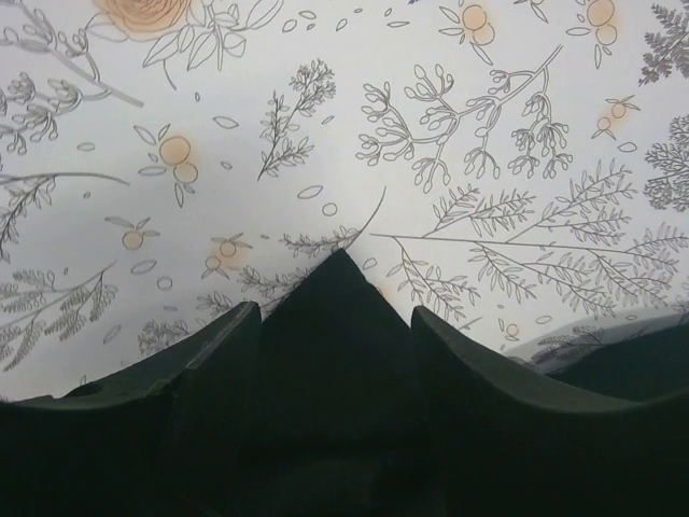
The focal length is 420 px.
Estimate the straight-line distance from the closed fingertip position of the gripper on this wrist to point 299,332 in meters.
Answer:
0.047

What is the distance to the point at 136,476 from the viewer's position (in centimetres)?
6.2

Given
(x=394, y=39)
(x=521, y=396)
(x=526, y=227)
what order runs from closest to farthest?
(x=521, y=396)
(x=394, y=39)
(x=526, y=227)

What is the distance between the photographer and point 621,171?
0.196m

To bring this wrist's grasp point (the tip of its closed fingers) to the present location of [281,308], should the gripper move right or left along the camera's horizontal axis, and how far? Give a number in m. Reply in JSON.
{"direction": "left", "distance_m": 0.023}

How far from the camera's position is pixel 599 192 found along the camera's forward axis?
7.75 inches

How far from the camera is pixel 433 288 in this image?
0.197 m

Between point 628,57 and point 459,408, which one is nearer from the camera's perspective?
point 459,408

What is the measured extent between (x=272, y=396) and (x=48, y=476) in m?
0.152

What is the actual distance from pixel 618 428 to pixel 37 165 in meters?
0.206

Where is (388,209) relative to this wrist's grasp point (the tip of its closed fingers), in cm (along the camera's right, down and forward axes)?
(2.5, -4.2, 3.9)

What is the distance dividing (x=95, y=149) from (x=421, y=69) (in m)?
0.140

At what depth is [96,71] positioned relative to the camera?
0.167 metres

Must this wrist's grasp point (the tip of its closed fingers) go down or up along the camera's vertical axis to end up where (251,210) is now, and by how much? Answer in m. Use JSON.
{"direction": "up", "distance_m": 0.040}

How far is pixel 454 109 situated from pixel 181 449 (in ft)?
0.549

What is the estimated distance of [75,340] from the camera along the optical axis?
0.184 metres

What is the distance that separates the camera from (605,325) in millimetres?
209

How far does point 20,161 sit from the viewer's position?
16.9 cm

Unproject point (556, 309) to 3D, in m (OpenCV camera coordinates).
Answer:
(0.108, 0.023, 0.205)

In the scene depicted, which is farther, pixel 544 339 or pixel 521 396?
pixel 544 339

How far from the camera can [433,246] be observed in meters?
0.193

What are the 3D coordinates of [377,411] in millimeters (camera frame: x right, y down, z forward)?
(20, 71, 201)

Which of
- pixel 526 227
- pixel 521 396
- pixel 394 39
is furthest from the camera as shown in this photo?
pixel 526 227

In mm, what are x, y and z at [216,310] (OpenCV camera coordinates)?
(-53, 22, 188)

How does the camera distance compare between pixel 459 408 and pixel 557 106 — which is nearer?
pixel 459 408

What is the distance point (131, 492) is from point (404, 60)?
0.177 metres

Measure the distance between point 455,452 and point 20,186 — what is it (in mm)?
189
